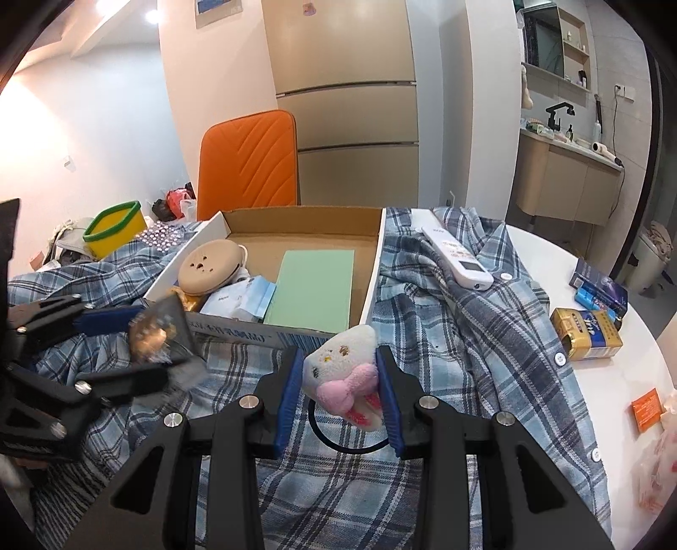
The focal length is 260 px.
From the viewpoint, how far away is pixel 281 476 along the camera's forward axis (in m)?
0.13

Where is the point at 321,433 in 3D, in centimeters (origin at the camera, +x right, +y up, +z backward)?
(-1.2, -10.2, -15.8)

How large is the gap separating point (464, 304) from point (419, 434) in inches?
6.10

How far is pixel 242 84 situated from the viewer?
109.2 centimetres

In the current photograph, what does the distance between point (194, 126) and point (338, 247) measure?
164.9 cm

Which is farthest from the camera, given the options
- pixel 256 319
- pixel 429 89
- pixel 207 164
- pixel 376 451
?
pixel 429 89

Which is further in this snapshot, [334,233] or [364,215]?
[334,233]

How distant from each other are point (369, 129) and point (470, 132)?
1.461 feet

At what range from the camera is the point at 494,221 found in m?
0.31

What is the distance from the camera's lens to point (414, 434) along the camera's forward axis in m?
0.07

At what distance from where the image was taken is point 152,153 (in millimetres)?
2196

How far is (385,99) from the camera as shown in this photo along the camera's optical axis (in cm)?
74.5

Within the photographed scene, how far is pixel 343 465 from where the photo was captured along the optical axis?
0.14 meters

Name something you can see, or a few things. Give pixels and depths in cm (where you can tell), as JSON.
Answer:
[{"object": "blue box", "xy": [599, 290]}, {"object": "white remote", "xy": [457, 256], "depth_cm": 24.4}, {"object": "orange chair", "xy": [250, 161], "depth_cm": 55.6}, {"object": "white table", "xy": [550, 254], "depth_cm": 28.0}, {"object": "pink bow", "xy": [345, 377], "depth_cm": 10.8}, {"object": "blue plaid shirt", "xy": [466, 339], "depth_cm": 19.4}]

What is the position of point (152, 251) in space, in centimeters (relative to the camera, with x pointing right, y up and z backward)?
(-31.0, 5.7, -35.0)

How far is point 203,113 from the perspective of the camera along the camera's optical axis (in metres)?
1.20

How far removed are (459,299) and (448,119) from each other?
1332mm

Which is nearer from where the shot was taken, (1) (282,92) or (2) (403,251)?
(2) (403,251)
